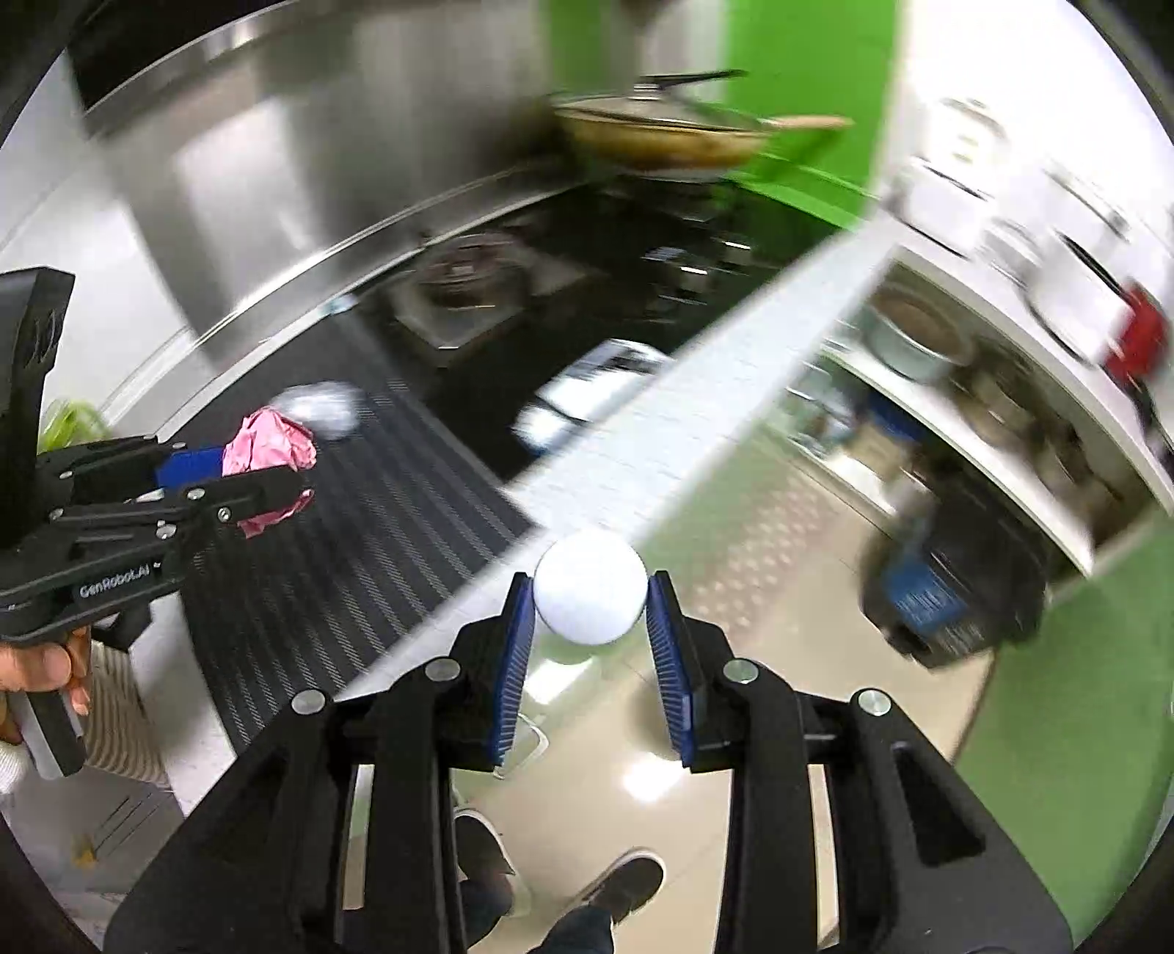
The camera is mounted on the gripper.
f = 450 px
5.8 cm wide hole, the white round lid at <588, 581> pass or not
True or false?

True

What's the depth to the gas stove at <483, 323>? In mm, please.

It's roughly 434 mm from the lens.

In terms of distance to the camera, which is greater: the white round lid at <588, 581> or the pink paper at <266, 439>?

The pink paper is the more distant one.

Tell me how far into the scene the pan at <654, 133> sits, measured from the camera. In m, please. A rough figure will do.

Roughly 0.44 m.

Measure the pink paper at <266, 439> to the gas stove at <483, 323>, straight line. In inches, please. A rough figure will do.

Looks like 12 in.

